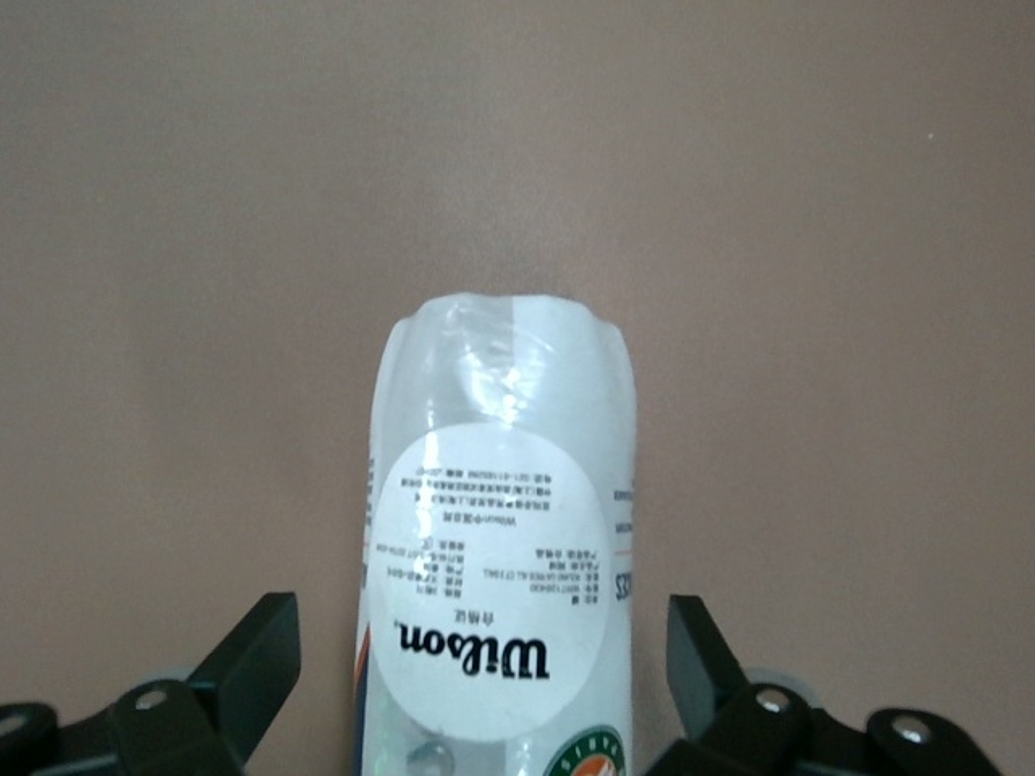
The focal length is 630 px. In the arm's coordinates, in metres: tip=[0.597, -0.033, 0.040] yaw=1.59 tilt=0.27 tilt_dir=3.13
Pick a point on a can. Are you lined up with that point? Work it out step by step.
Can: at (500, 534)
Spot straight below the gripper: (483, 631)
Error right in the picture ≈ 0.005 m
Error up in the picture ≈ 0.026 m
Picture right, in the arm's axes = (cos(yaw), sin(yaw)) = (cos(1.59), sin(1.59)) = (-0.019, 1.000)
Picture up, in the arm's axes = (-sin(yaw), cos(yaw)) = (-1.000, -0.019)
Move = error right × picture right + error up × picture up = 0.005 × (-0.019, 1.000) + 0.026 × (-1.000, -0.019) = (-0.026, 0.005) m
New position = tip + move = (0.597, -0.033) + (-0.026, 0.005) = (0.571, -0.028) m
Length of the move = √((-0.026)² + 0.005²) = 0.026 m
Lined up (within 0.02 m)? 0.026 ≥ 0.02, so no
